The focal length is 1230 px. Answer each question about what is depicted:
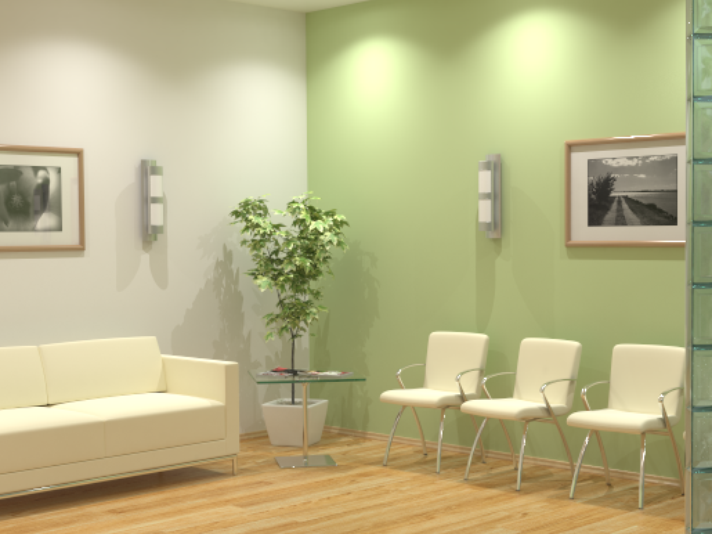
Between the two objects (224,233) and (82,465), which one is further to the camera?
(224,233)

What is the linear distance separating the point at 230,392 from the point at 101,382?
2.81 feet

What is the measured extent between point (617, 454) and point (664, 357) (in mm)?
812

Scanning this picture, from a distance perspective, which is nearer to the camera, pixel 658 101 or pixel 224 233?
pixel 658 101

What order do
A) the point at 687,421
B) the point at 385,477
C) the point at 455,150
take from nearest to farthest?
the point at 687,421, the point at 385,477, the point at 455,150

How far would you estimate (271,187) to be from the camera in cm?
962

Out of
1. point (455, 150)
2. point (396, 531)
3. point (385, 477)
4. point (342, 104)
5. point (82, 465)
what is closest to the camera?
point (396, 531)

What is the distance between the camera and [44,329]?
26.9ft

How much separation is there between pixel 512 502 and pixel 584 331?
1421mm

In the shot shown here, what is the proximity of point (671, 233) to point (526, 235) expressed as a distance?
43.7 inches

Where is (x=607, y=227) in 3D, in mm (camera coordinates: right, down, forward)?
(1615, -252, 7887)

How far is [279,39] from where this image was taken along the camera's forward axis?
9.66m

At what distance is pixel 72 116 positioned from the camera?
27.4 feet

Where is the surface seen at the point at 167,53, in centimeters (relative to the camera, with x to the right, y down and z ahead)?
(-136, -155, 890)

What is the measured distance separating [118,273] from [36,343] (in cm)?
80

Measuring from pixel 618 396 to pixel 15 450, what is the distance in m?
3.61

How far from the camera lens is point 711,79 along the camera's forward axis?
395cm

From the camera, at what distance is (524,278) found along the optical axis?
8366 mm

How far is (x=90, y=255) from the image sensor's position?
8.46 m

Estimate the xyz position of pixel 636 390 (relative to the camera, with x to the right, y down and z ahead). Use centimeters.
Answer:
(172, 76, 750)

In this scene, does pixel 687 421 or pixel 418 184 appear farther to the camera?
pixel 418 184

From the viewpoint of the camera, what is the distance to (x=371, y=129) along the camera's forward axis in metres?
9.36

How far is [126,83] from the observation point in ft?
28.4
